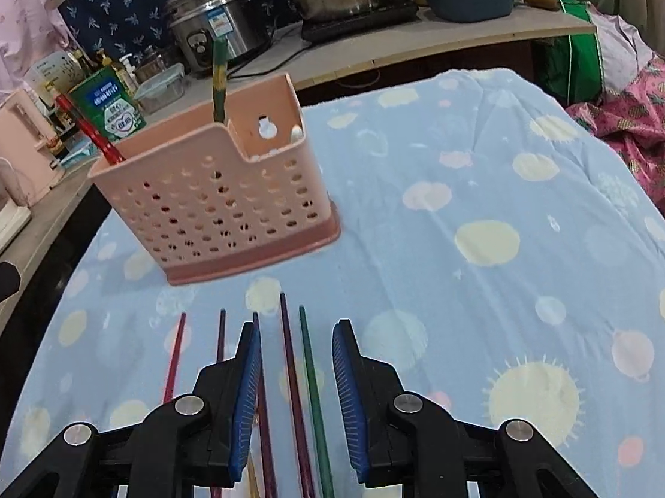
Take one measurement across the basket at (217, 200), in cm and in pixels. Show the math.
True size ≈ 15.8 cm
Opposite edges: (184, 111), (239, 272)
Size in the image = √((239 - 184)² + (272 - 111)²) = 170 px
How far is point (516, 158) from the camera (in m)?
0.327
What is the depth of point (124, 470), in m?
0.063
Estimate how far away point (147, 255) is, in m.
0.424
